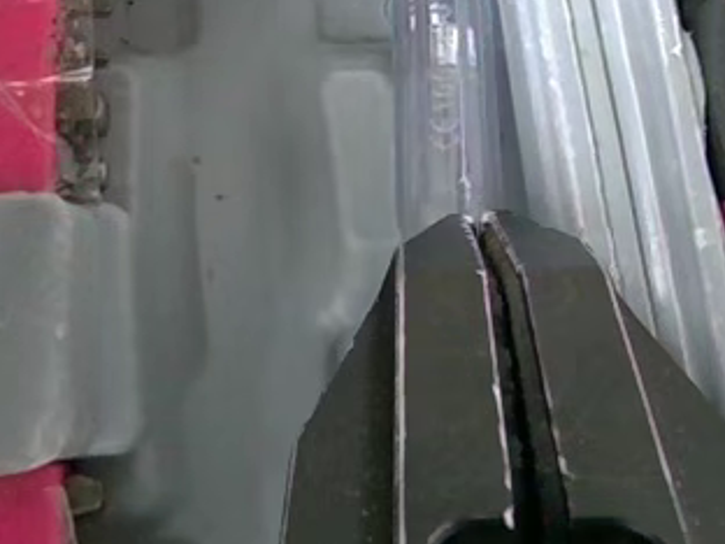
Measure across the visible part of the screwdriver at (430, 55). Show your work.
Actual size ≈ 1.3 cm
Edges: (394, 57), (496, 53)
Size in pixels = √((496 - 394)² + (57 - 53)²) = 102 px
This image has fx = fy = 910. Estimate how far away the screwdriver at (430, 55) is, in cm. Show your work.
Depth = focal length · actual size / size in pixels = 910 · 1.3 / 102 = 11.6 cm
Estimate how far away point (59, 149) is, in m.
0.107
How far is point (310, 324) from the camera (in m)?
0.116
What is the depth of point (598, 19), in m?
0.116
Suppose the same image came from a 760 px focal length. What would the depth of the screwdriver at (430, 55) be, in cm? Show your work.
Depth = focal length · actual size / size in pixels = 760 · 1.3 / 102 = 9.7 cm
